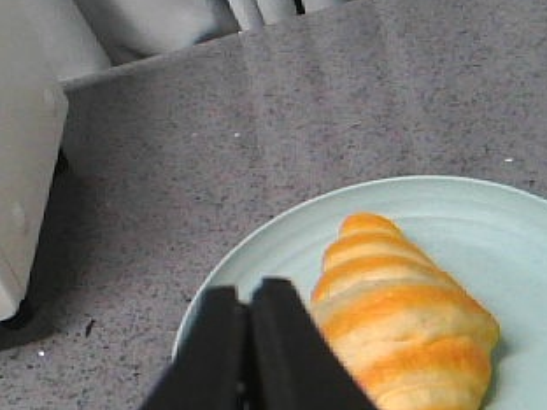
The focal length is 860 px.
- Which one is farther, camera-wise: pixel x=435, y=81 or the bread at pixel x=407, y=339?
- Pixel x=435, y=81 is deeper.
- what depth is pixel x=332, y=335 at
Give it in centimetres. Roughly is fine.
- Roughly 36 centimetres.
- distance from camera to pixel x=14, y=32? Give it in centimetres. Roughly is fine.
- Depth: 52 centimetres.
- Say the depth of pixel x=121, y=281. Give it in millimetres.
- It's 485 millimetres away.
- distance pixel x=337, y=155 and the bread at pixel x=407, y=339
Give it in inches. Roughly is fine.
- My estimate is 8 inches.
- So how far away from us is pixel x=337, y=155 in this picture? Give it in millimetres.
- Looks like 523 millimetres.
